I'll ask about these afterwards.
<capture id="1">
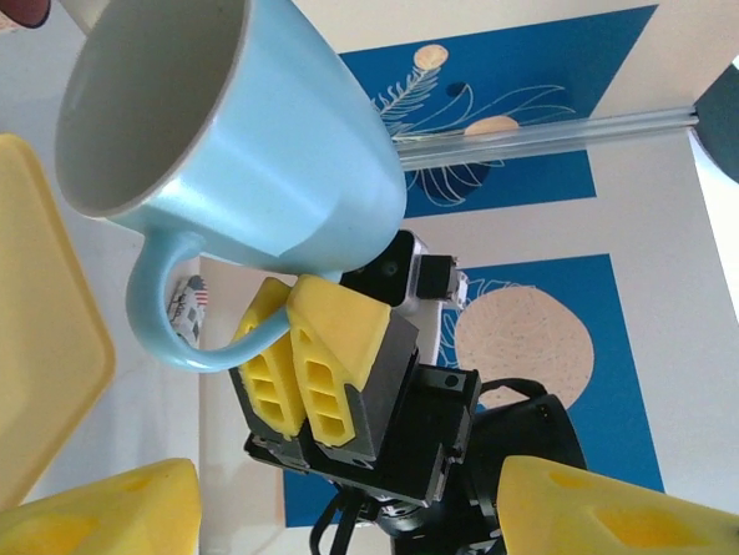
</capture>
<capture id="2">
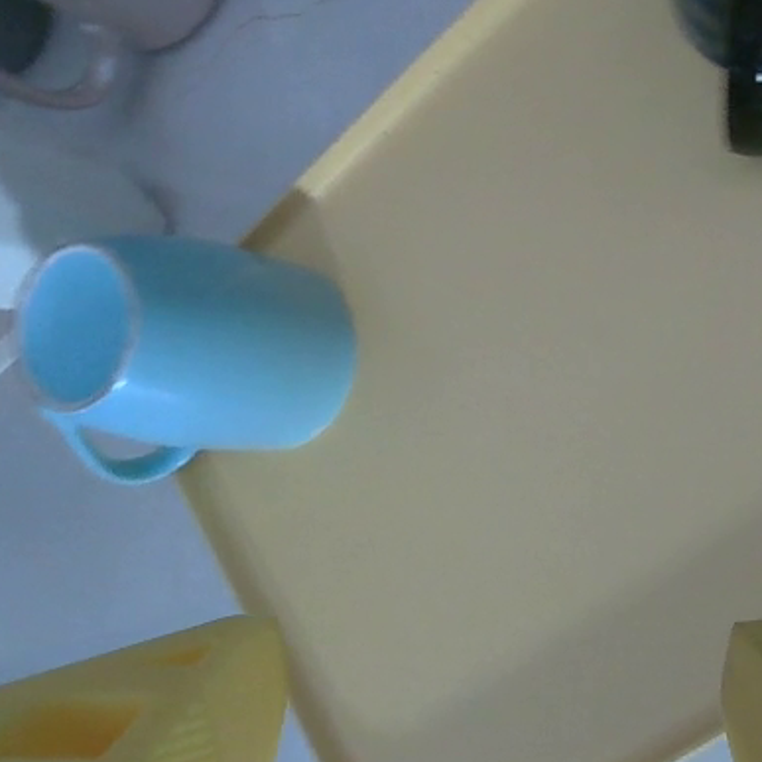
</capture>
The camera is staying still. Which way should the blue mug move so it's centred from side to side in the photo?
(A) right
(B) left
(A)
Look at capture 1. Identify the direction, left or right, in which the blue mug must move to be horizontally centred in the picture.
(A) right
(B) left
(A)
